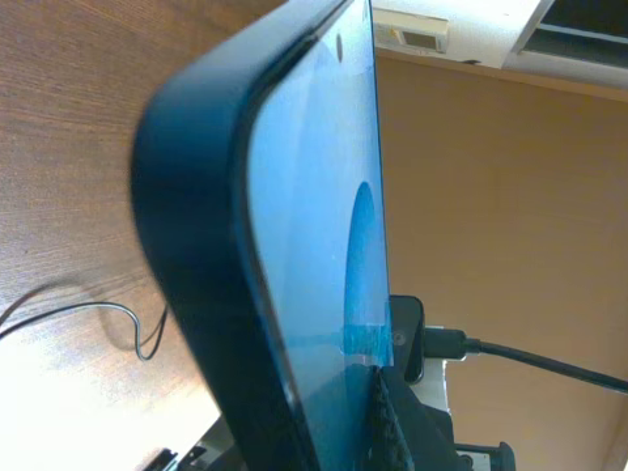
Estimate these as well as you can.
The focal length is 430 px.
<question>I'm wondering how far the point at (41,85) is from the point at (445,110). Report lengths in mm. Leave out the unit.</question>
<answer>674</answer>
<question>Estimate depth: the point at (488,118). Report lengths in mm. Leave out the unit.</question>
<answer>790</answer>
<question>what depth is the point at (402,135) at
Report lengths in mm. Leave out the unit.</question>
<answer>842</answer>
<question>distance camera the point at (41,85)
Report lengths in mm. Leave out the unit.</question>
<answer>341</answer>
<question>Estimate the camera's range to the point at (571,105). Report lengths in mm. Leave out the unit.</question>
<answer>747</answer>
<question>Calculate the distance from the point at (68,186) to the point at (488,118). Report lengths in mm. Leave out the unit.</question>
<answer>704</answer>
